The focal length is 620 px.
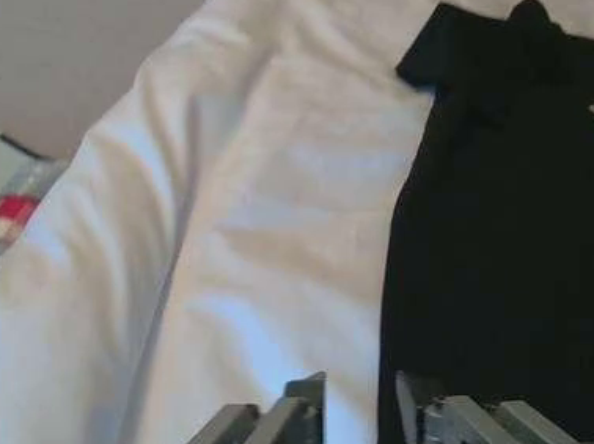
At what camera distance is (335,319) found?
341 mm

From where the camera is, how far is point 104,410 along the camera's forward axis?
0.956 ft

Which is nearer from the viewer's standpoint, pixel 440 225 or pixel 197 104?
pixel 440 225

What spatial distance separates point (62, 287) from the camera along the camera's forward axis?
0.335 m

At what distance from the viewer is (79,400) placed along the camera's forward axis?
288 millimetres

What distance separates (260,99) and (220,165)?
3.49 inches

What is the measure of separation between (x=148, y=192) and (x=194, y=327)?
0.357 ft

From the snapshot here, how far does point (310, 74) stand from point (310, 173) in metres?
0.143

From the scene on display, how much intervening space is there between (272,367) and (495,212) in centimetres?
19.2

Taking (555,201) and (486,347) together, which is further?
(555,201)

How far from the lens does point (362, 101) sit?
52.3 centimetres

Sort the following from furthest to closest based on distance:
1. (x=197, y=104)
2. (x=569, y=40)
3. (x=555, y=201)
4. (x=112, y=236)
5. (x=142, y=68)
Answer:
1. (x=569, y=40)
2. (x=142, y=68)
3. (x=197, y=104)
4. (x=555, y=201)
5. (x=112, y=236)

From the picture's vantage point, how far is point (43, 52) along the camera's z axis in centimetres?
92.0

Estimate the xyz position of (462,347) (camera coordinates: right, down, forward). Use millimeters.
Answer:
(88, 67, 324)

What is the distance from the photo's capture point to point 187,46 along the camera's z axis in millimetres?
572

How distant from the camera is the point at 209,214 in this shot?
0.417 meters

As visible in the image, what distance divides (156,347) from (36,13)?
2.831 ft

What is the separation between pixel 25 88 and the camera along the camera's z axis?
832 mm

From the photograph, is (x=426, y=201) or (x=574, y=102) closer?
(x=426, y=201)

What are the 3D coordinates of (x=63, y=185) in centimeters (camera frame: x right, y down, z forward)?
(-15.5, -2.4, 42.3)

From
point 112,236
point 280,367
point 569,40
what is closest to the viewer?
point 280,367

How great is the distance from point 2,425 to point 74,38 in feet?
2.693

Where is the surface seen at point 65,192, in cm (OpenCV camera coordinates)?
(-15.0, -1.9, 41.4)
